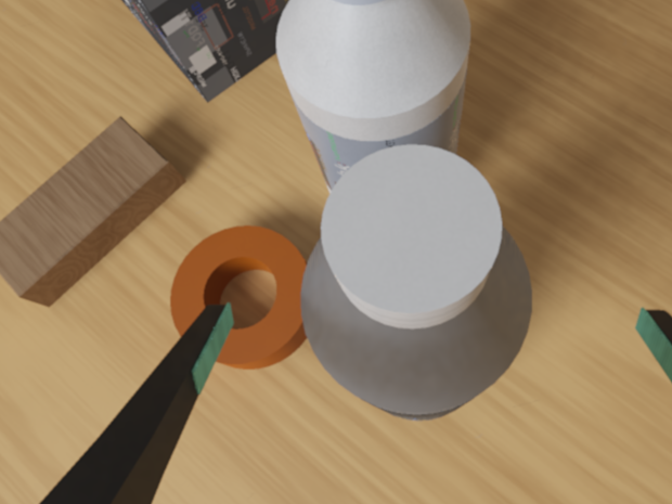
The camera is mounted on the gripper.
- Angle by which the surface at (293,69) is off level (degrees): 55
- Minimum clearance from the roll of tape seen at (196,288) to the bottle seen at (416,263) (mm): 20
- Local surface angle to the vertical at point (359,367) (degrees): 28
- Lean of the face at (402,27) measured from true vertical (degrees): 35
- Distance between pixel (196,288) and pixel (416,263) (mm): 164
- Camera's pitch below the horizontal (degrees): 69
